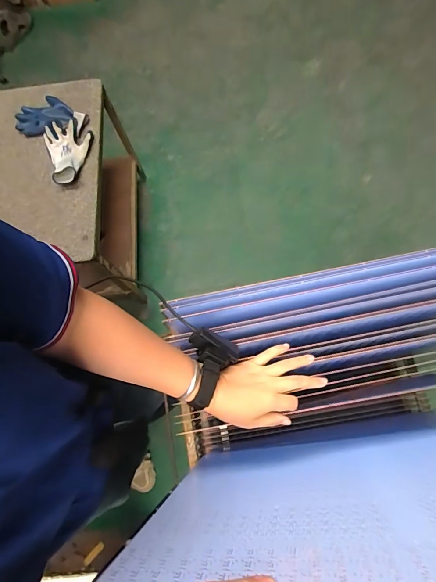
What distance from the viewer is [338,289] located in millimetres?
534

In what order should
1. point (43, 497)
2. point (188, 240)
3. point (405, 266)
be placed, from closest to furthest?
point (43, 497), point (405, 266), point (188, 240)

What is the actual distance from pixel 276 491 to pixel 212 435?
435 millimetres

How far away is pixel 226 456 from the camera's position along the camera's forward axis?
627 millimetres

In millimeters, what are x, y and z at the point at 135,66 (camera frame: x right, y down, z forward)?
(-385, -1045, 1583)

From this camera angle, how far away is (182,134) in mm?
1559

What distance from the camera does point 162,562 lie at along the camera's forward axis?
320mm

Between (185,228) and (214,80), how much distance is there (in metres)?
0.744

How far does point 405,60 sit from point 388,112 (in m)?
0.208

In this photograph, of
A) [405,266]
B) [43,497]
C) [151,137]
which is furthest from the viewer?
[151,137]

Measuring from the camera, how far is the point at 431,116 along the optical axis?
1.563 m

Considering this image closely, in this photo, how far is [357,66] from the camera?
1.518 meters

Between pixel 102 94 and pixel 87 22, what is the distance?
0.954 m

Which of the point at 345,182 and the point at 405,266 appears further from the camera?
the point at 345,182

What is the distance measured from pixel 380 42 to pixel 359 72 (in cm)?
18.3

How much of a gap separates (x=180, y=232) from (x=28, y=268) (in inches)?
45.62

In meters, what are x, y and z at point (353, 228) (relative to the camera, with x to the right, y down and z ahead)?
(0.589, -0.273, 1.475)

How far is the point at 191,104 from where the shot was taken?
1578 millimetres

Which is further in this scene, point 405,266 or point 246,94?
point 246,94

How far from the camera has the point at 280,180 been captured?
59.36 inches

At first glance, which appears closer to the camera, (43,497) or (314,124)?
(43,497)

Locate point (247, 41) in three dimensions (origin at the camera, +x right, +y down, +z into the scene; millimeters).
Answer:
(133, -1117, 1526)

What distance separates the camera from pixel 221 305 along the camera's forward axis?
540mm
